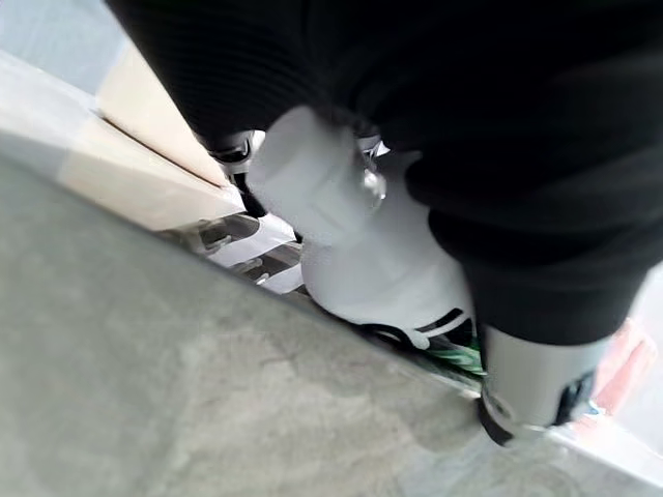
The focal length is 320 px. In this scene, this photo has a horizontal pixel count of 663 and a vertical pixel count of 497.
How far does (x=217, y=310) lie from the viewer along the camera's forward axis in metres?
0.09

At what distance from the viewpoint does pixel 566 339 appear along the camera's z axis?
0.226 feet

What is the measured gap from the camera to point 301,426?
10.1 centimetres

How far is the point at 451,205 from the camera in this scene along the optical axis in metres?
0.06

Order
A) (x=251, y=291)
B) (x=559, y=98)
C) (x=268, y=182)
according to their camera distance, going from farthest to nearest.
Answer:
1. (x=251, y=291)
2. (x=268, y=182)
3. (x=559, y=98)

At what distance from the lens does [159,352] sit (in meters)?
0.09

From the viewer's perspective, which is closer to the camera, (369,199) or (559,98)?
(559,98)

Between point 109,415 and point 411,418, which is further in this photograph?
point 411,418

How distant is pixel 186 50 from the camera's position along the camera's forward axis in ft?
0.24

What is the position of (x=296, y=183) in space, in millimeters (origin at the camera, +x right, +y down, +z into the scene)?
(-9, -18, 71)

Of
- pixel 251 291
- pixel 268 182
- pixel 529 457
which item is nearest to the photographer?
pixel 268 182

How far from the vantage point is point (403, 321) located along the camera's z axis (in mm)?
89

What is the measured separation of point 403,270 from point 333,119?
4.0cm

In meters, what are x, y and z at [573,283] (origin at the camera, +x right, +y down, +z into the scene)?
(0.042, 0.003, 0.057)

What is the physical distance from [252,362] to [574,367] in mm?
85

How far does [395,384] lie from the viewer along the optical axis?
11.0 centimetres

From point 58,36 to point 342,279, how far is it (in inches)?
22.64

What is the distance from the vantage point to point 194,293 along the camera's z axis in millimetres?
89

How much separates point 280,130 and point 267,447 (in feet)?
0.30

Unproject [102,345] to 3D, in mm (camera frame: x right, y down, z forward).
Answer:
(-60, 20, 84)

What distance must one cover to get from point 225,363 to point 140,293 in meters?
0.03

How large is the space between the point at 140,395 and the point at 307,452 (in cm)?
5.1

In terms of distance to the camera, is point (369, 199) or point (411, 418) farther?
point (411, 418)
